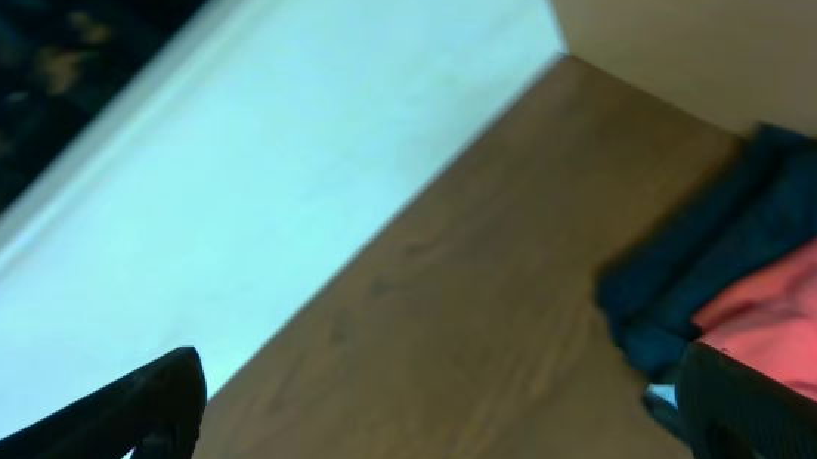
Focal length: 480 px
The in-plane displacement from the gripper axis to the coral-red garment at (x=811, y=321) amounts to 27 centimeters right and 14 centimeters down.
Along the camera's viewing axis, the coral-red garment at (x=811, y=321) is 34 centimeters out.
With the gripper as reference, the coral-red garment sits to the right.
